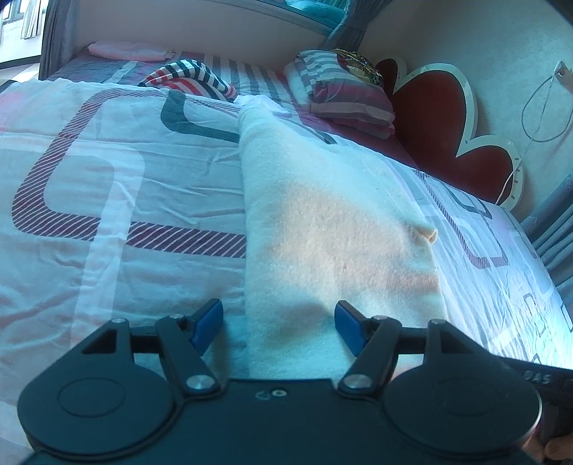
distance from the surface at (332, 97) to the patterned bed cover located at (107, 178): 47.7 in
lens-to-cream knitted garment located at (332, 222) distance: 6.9 in
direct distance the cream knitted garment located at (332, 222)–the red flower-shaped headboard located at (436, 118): 55.2 in
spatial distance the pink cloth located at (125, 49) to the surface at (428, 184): 60.1 in
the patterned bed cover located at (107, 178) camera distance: 6.8 in
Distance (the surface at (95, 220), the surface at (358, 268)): 7.2 in
